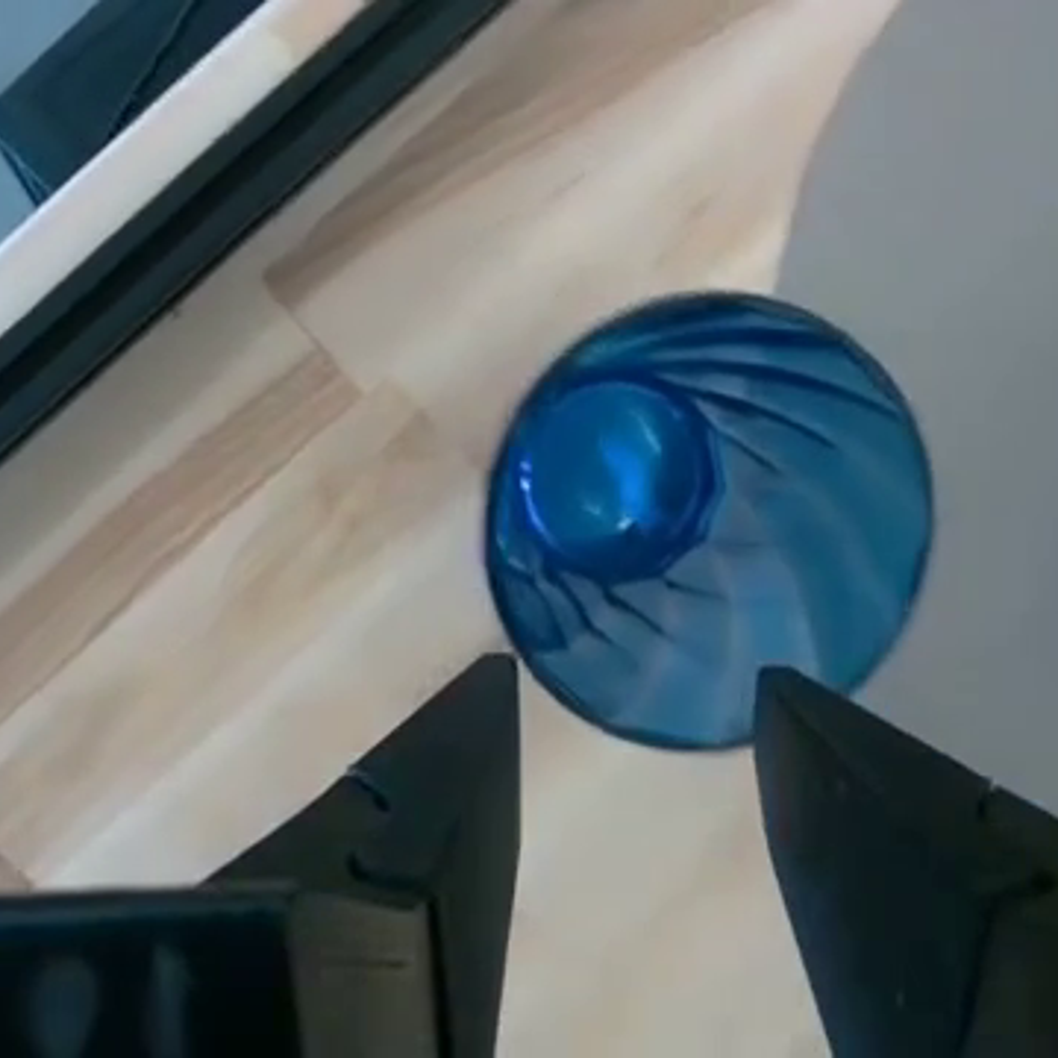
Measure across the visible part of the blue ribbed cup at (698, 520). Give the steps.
Real size ≈ 8.9 cm
Edges: (503, 616), (913, 417)
Size in pixels = √((913 - 503)² + (616 - 417)²) = 456 px
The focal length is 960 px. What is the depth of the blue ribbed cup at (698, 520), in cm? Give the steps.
Distance = focal length × real size / size in pixels = 960 × 8.9 / 456 = 18.7 cm
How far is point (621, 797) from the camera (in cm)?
30.9
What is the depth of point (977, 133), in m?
0.289
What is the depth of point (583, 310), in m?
0.283
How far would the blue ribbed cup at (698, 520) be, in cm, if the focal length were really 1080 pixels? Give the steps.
Distance = focal length × real size / size in pixels = 1080 × 8.9 / 456 = 21.1 cm
